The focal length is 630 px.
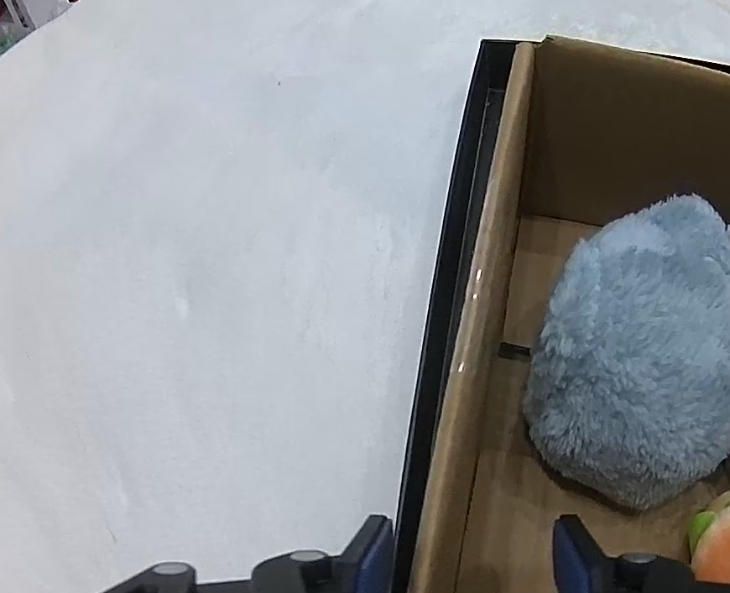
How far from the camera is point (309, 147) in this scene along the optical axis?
33.6cm

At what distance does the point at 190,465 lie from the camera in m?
0.246

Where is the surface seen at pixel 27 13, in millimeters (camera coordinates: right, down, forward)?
(-807, -674, 1196)

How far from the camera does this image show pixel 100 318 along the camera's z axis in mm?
298

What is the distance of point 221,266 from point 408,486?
149mm

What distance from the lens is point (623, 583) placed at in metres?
0.089

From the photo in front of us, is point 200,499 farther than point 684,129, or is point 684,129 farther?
point 200,499

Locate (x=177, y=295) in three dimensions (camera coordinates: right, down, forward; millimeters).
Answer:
(-92, -2, 296)

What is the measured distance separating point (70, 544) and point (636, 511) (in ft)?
0.758

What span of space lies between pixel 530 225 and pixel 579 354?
0.120 m

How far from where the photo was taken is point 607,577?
9.2 centimetres

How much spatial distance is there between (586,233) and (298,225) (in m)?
0.137

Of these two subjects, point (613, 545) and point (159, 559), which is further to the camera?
point (159, 559)

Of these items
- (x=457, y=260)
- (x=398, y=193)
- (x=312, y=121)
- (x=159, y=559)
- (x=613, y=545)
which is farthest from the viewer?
(x=312, y=121)

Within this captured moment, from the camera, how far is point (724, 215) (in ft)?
0.764

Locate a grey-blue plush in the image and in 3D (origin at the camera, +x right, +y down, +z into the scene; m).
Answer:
(638,358), at (0.072, 0.015, 0.153)

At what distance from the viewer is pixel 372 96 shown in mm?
351

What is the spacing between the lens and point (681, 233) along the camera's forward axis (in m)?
0.173

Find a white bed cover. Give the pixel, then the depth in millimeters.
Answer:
(148,241), 320 millimeters
